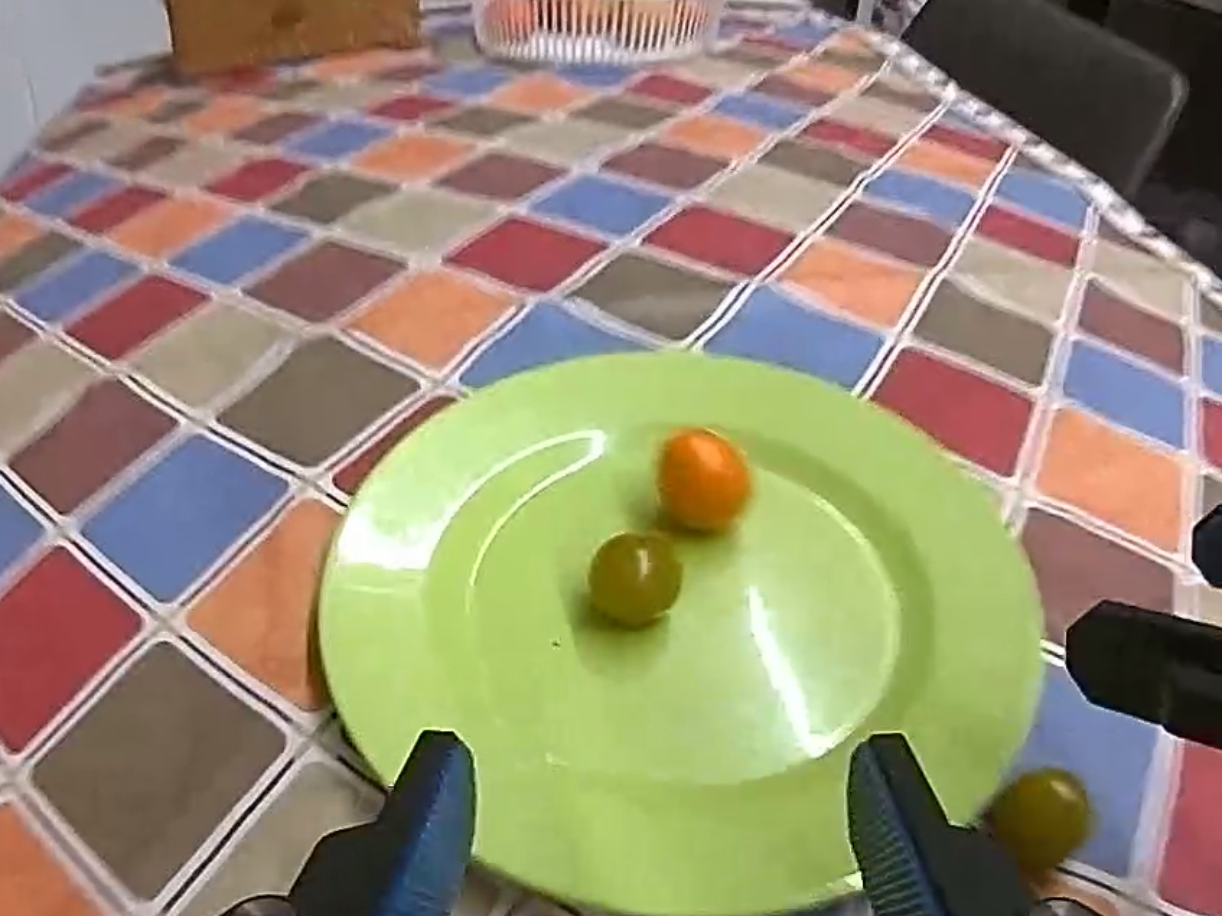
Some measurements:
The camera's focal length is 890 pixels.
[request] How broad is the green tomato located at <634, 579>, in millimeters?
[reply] That'd be about 28 millimeters.
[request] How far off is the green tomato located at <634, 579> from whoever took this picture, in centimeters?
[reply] Around 25.9 centimeters.
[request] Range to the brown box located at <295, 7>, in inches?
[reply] About 27.3 inches from the camera.
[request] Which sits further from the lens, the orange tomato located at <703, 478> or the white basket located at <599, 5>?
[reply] The white basket is more distant.
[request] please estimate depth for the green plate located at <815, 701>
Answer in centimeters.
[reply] Close to 25.2 centimeters.
